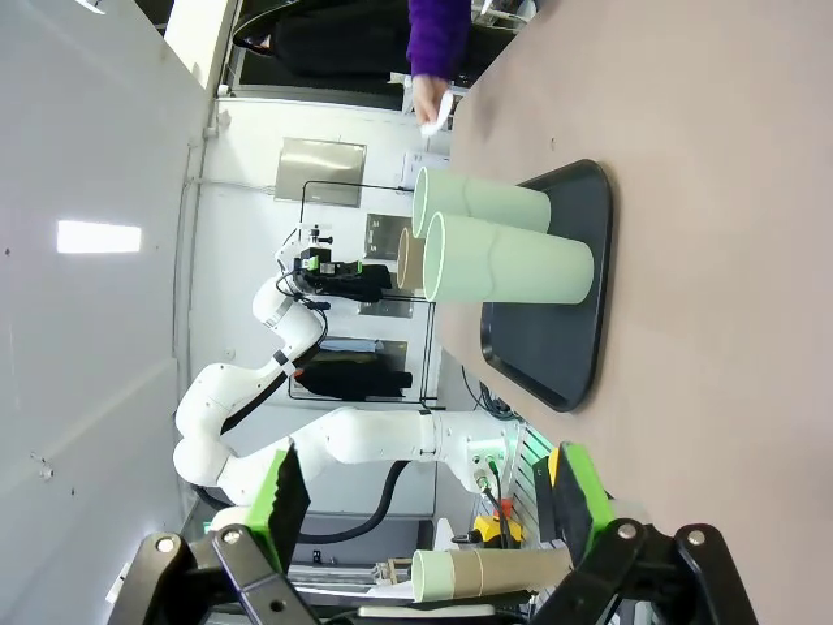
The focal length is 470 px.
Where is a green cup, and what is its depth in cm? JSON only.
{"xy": [475, 261], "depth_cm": 41.4}
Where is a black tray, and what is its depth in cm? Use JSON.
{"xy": [542, 345], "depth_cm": 55.4}
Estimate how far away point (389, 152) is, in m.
4.289
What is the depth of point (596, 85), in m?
0.443
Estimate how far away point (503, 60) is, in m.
0.749
